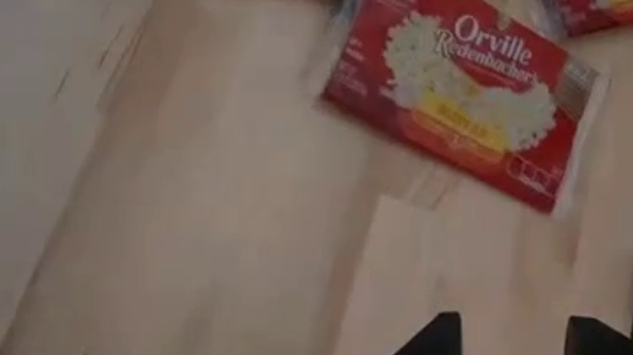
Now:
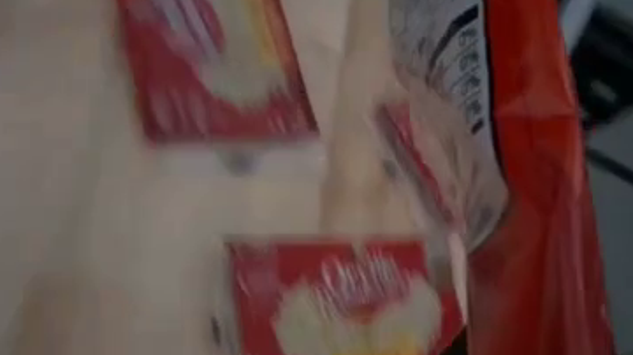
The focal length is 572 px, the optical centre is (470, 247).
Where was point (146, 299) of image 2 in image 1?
[250, 38]
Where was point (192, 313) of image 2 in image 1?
[291, 62]
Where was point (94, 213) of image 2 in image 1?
out of view
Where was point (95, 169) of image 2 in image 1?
out of view
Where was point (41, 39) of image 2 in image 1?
out of view
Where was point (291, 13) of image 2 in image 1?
out of view
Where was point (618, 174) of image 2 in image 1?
out of view
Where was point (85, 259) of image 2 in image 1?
out of view
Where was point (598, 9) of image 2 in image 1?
out of view
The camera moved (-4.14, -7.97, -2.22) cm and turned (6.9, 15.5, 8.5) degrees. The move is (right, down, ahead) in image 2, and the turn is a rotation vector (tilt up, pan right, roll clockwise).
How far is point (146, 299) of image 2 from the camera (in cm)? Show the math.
Same point in image 1: (250, 38)
Lens distortion: small
Without the rotation = (250, 38) rotated by (-6.9, -15.5, -8.5) degrees = (30, 137)
Shift in y = 137 − 299 = -162 px
Pixels from centre = 137 − 247 = -110 px
Depth = (focal length × move down − pixels from centre × move ahead) ÷ shift = (572 × (-7.97) − (-110) × (-2.22)) ÷ (-162) = (-4558.84 − 244.2) ÷ (-162) = -4803.04 ÷ (-162) = 29.6 cm
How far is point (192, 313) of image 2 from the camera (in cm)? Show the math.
Same point in image 1: (291, 62)
Lens distortion: small
Without the rotation = (291, 62) rotated by (-6.9, -15.5, -8.5) degrees = (85, 159)
Shift in y = 159 − 313 = -154 px
Pixels from centre = 159 − 247 = -88 px
Depth = (focal length × move down − pixels from centre × move ahead) ÷ shift = (572 × (-7.97) − (-88) × (-2.22)) ÷ (-154) = (-4558.84 − 195.36) ÷ (-154) = -4754.2 ÷ (-154) = 30.9 cm
